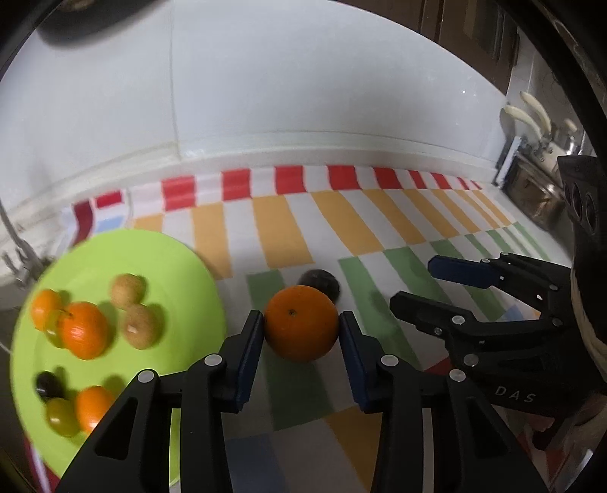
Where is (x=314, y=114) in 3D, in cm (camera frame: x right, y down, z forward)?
(1.7, -17.9, 25.1)

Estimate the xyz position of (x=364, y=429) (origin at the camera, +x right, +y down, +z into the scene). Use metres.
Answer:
(0.037, 0.101, 0.107)

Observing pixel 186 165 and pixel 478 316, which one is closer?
pixel 478 316

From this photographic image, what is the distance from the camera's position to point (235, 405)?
0.062 meters

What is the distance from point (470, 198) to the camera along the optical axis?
34.2 cm

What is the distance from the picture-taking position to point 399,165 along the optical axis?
0.329 metres

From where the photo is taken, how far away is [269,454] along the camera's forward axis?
0.307 feet

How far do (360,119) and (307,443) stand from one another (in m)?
0.350

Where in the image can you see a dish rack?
[531, 167]

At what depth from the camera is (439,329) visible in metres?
0.103

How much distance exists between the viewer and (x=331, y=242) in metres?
0.216

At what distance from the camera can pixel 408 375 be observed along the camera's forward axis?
0.216 ft

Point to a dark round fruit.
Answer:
(319, 284)

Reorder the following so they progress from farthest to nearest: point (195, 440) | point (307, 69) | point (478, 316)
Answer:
point (307, 69), point (478, 316), point (195, 440)

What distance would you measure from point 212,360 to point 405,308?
11.0 centimetres

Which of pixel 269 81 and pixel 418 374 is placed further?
pixel 269 81

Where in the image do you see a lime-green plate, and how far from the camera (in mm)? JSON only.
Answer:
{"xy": [182, 266], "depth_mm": 156}

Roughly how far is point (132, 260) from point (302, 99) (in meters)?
0.250

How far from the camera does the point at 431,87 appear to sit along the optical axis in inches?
9.80

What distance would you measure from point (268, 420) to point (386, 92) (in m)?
0.376
